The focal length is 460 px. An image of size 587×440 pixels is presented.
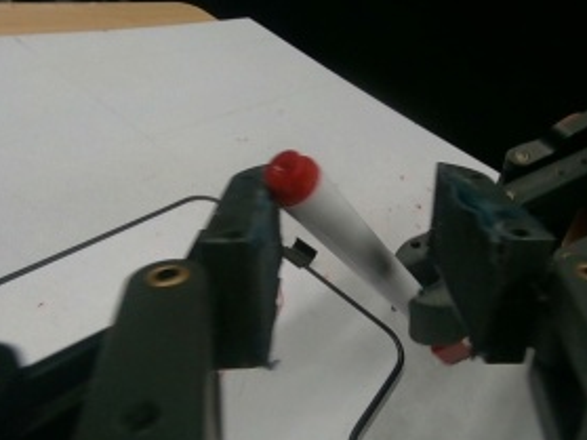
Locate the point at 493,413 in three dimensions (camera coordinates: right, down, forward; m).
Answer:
(0.107, 0.104, 0.233)

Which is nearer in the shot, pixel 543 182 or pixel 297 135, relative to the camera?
pixel 543 182

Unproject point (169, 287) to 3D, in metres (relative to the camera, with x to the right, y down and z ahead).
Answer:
(-0.020, 0.011, 0.075)

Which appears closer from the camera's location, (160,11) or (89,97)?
(89,97)

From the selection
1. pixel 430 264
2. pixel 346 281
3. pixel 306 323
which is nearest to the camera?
pixel 430 264

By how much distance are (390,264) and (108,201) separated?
19.8cm

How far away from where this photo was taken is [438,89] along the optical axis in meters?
0.782

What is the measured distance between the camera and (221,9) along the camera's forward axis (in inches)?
40.07

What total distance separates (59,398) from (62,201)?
0.215 metres

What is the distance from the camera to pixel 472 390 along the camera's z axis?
0.240 metres

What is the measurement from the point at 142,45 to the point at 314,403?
36.9 centimetres

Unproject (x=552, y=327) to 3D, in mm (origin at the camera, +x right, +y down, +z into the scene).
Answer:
(43, 18, 71)

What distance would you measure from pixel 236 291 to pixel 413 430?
0.172 metres

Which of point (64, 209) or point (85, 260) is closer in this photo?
point (85, 260)

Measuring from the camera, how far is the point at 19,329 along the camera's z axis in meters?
0.194

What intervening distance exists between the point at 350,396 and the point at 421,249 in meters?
0.103

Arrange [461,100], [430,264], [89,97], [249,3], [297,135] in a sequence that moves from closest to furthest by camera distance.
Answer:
1. [430,264]
2. [89,97]
3. [297,135]
4. [461,100]
5. [249,3]

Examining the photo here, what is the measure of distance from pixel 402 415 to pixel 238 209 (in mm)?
172

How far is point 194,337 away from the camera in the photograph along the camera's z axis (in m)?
0.063

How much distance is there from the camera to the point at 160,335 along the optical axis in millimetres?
65

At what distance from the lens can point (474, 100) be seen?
753mm

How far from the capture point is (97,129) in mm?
319

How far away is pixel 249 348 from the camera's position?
84mm
